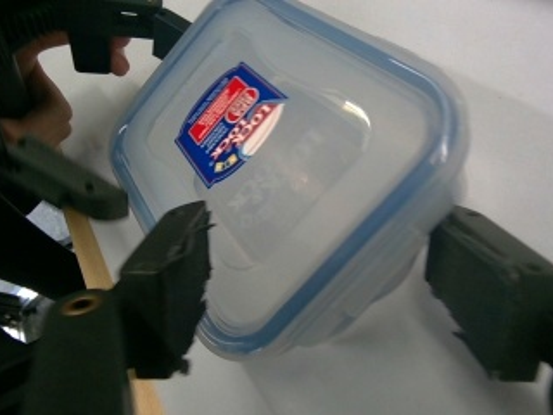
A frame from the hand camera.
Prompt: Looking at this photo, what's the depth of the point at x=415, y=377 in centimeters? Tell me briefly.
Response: Its depth is about 11.9 centimeters.

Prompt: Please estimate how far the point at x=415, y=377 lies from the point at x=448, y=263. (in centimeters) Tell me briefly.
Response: They're about 5.6 centimeters apart.

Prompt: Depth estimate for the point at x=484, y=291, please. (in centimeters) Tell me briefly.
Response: I'd say 7.1 centimeters.

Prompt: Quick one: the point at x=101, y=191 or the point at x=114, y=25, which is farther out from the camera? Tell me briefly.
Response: That's the point at x=114, y=25.

